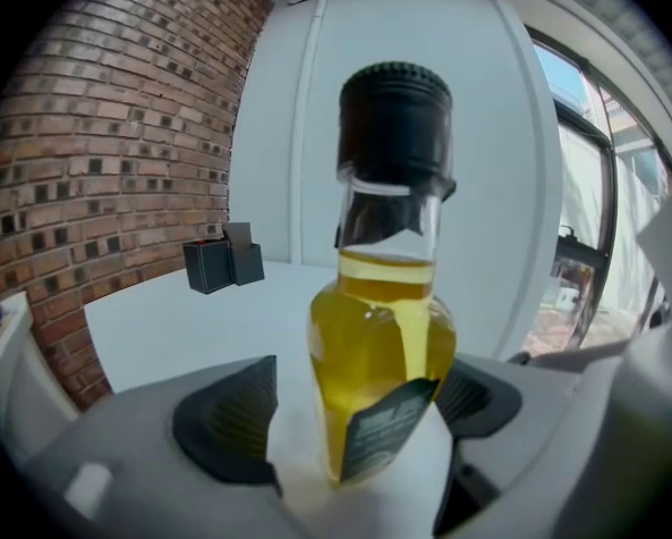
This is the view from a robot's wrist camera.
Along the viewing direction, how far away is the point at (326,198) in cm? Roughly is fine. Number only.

57

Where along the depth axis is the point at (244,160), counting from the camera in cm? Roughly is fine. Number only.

63

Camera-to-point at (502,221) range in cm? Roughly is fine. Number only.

39

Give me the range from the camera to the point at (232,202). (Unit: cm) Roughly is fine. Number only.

70

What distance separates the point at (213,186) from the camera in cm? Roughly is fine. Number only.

62

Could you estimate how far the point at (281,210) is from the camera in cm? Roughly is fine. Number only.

63

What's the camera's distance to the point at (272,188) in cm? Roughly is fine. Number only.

62

